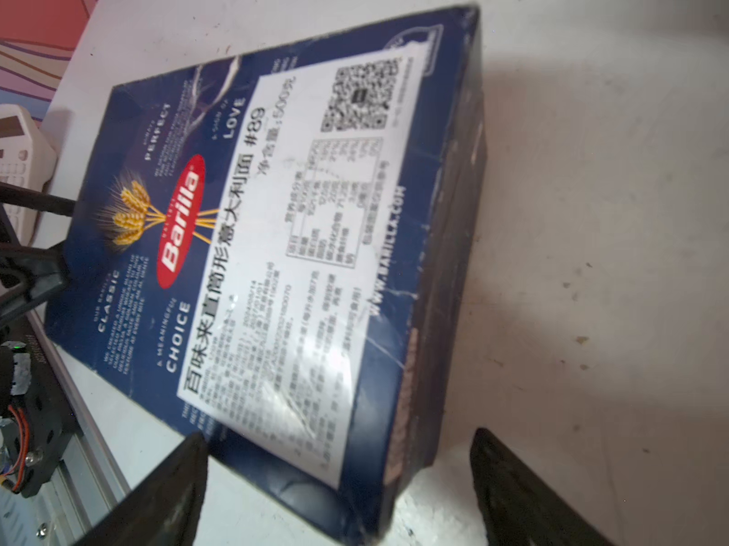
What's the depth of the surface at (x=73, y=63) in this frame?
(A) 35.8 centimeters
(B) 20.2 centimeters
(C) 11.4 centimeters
A
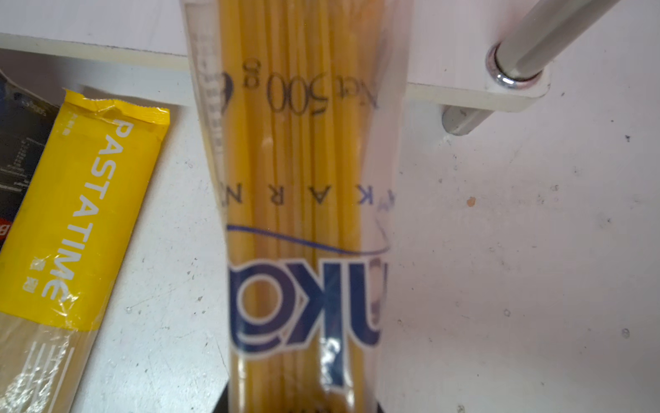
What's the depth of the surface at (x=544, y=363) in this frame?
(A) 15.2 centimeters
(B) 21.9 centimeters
B
